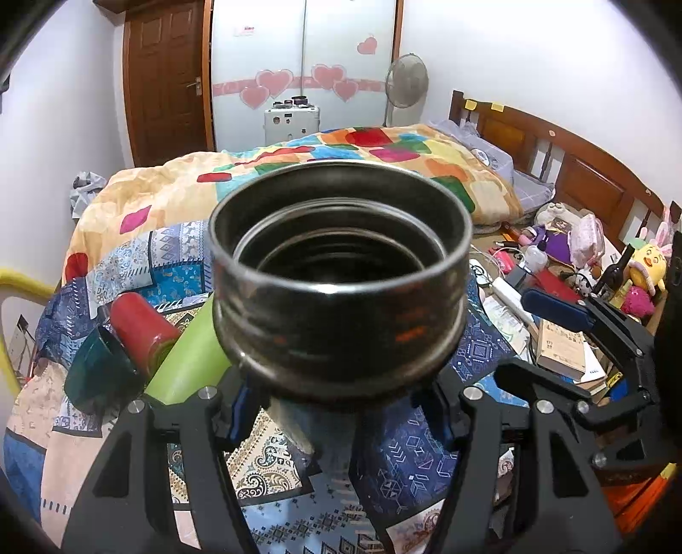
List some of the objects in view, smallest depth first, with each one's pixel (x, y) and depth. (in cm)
1. green cup: [197, 360]; 17.7 cm
2. red cup: [147, 337]; 19.0 cm

